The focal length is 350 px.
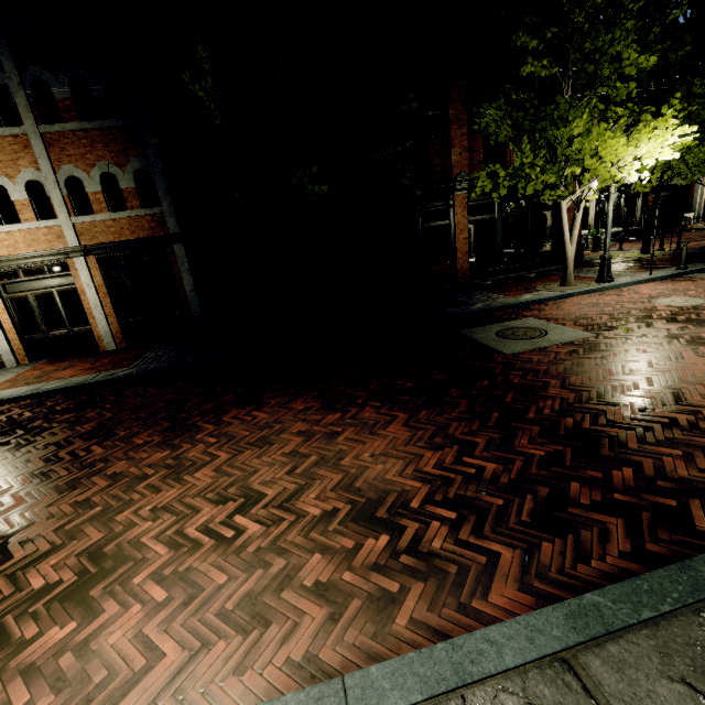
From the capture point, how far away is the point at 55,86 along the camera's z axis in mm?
10031

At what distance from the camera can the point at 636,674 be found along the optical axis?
6.12 ft

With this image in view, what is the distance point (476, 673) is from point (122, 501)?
402 centimetres

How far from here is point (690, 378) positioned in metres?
5.03

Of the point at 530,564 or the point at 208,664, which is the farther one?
the point at 530,564

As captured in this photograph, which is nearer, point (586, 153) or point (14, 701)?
point (14, 701)

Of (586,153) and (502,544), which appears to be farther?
(586,153)

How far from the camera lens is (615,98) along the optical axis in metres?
8.73

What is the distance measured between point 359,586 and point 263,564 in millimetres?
876

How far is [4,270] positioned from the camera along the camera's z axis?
11.0 meters

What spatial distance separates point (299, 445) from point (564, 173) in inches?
412

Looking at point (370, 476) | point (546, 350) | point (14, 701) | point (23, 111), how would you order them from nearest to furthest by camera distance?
1. point (14, 701)
2. point (370, 476)
3. point (546, 350)
4. point (23, 111)

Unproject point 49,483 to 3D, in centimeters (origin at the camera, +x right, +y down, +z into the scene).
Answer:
(-409, 176, 475)

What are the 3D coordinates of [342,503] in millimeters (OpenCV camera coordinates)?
(-107, 1543, 3590)

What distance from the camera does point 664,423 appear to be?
412 centimetres

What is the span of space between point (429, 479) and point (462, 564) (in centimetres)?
104

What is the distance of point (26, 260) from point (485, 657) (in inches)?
582

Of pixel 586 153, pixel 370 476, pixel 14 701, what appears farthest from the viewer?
pixel 586 153

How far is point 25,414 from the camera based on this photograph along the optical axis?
743 centimetres

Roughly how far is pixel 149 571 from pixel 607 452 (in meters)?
4.66

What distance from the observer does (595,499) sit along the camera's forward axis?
10.5 ft

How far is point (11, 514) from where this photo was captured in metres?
4.19

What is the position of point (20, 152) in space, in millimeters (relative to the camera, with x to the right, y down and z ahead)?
(-9657, -5814, 10250)
